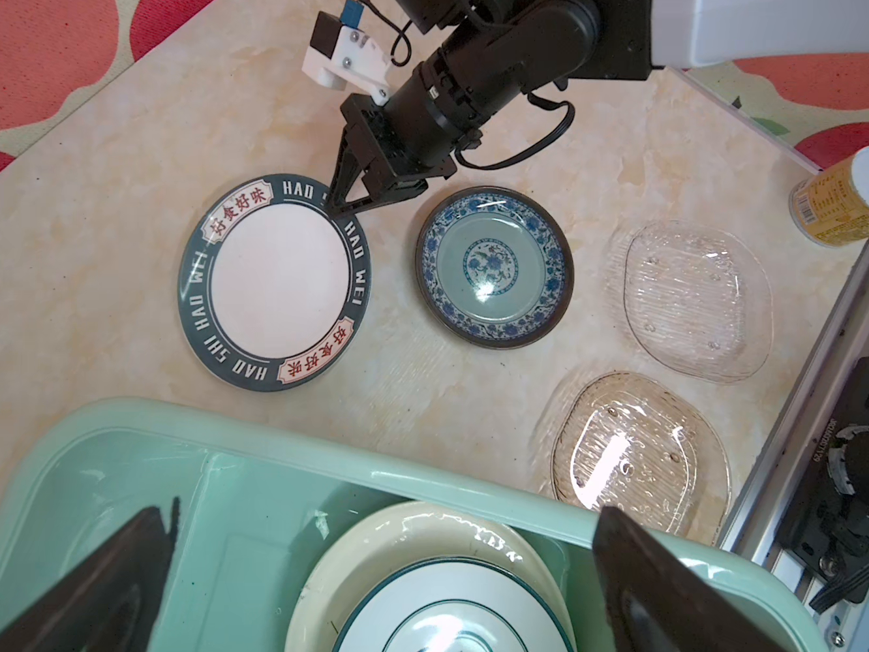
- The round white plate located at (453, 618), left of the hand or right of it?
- Right.
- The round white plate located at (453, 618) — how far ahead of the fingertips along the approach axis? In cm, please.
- 11.0 cm.
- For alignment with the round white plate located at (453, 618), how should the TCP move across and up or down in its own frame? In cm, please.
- Right: 4.9 cm, down: 24.8 cm.
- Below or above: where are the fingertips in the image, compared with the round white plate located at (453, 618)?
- Above.
